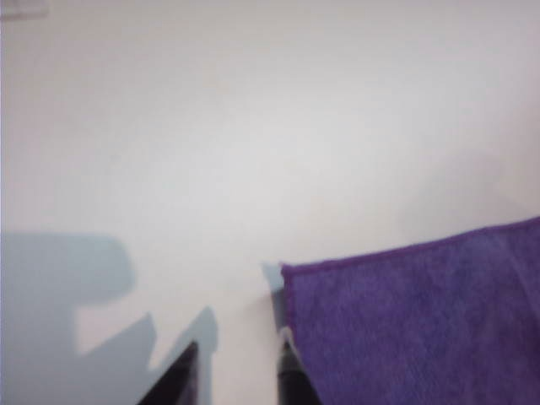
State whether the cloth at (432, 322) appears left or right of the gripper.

right

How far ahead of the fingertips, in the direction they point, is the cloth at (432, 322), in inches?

~3.1 inches

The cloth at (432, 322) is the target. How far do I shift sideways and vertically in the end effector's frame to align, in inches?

3.5 inches right, then 2.8 inches down

